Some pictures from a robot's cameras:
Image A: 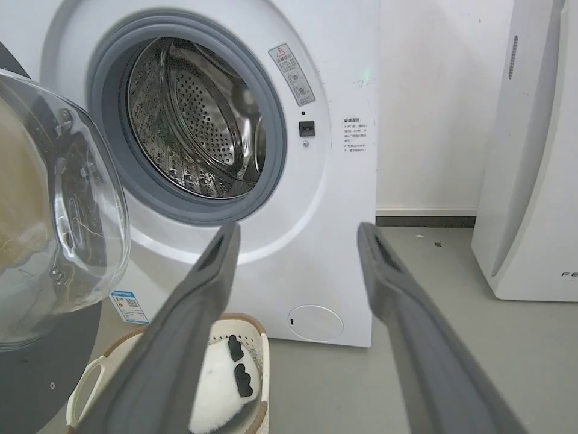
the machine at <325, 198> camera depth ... 0.453m
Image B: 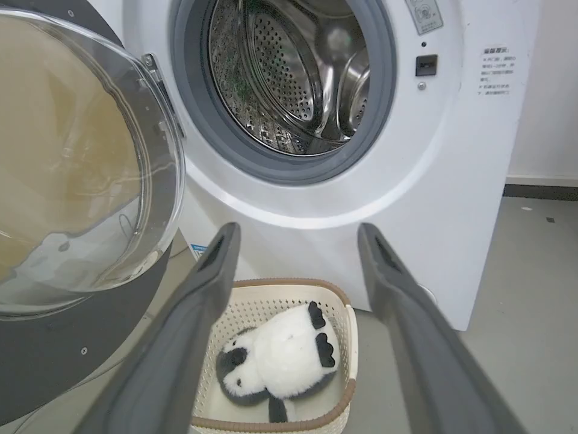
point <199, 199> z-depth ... 0.598m
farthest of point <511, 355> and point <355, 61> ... point <355, 61>
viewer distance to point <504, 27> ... 0.265m
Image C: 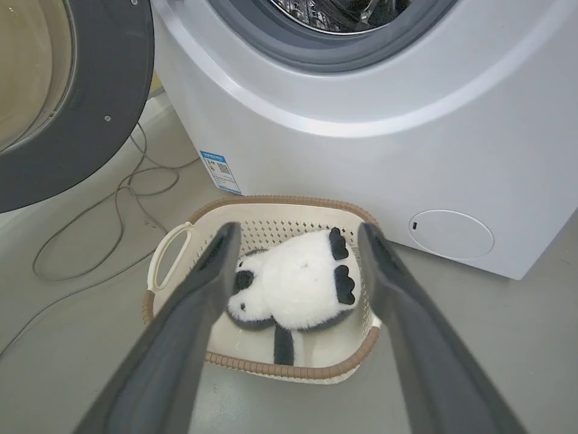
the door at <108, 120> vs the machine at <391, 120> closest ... the machine
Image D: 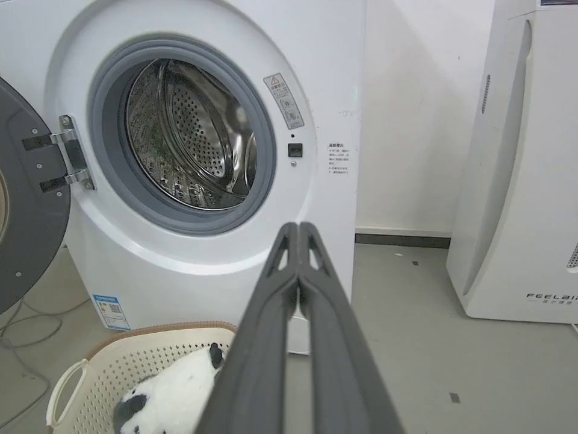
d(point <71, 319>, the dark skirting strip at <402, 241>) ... 1.066m
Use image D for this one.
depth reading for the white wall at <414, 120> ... 0.852m
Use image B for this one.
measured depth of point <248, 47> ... 0.695m
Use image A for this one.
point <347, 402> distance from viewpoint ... 0.552m
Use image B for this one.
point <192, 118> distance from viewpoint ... 0.505m
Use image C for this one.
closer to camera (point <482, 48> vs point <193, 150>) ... point <482, 48>
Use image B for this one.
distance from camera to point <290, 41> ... 0.707m
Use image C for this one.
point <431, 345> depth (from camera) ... 0.066m
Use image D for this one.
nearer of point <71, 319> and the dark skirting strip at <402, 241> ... point <71, 319>
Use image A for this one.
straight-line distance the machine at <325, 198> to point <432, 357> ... 0.394m
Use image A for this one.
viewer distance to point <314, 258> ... 0.518m
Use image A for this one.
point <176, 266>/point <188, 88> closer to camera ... point <176, 266>
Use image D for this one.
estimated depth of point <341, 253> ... 0.509m
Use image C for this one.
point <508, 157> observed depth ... 0.302m
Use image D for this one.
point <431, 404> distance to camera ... 0.570m
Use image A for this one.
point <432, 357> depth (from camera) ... 0.064m
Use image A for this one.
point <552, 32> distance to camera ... 0.433m
